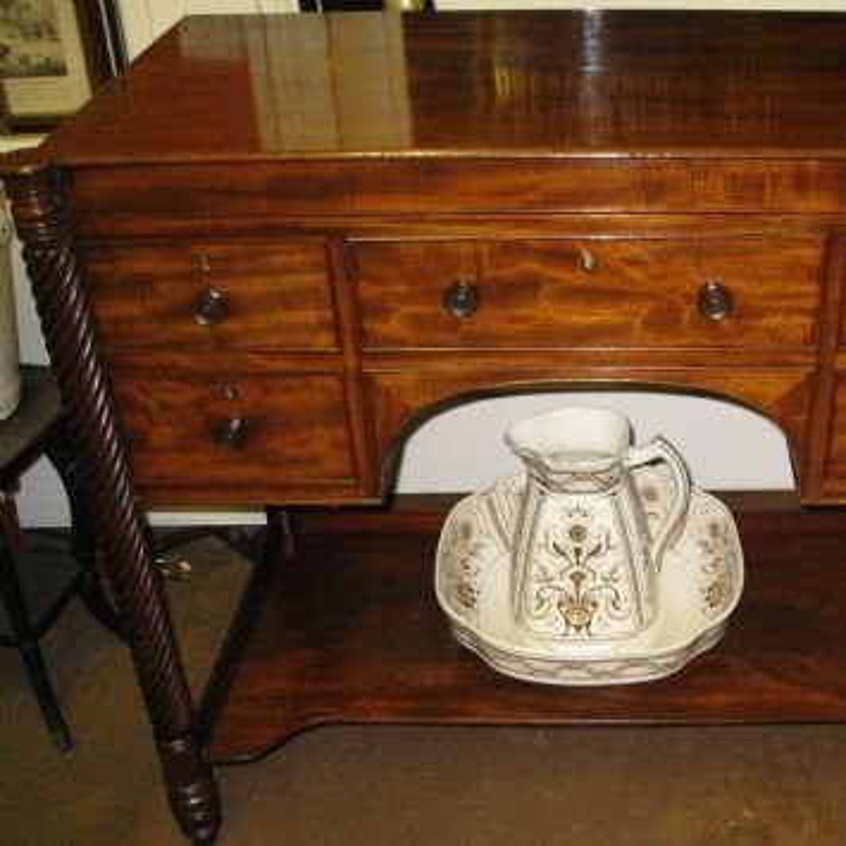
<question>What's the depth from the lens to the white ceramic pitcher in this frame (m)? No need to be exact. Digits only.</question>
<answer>2.1</answer>
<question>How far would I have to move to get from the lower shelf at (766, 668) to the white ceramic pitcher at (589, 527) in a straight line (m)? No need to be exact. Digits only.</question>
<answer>0.3</answer>
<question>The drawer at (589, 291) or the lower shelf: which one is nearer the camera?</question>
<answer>drawer</answer>
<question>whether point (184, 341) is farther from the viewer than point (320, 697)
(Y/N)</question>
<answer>N.</answer>
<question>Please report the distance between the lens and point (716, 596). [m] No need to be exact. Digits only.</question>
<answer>2.3</answer>
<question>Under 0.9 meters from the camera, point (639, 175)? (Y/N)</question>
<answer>N.</answer>
